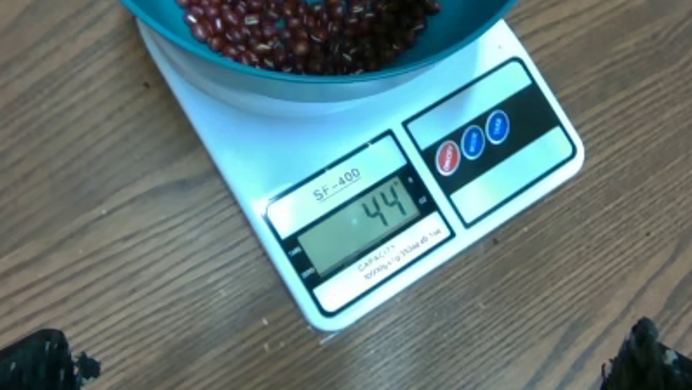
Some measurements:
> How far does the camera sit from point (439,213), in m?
It's roughly 0.251 m from the lens.
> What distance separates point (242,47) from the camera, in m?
Close to 0.227 m.
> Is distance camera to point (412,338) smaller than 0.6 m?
Yes.
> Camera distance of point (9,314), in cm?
Estimated at 24.3 cm.
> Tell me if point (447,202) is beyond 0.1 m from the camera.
Yes.
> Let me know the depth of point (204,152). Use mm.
Its depth is about 264 mm.
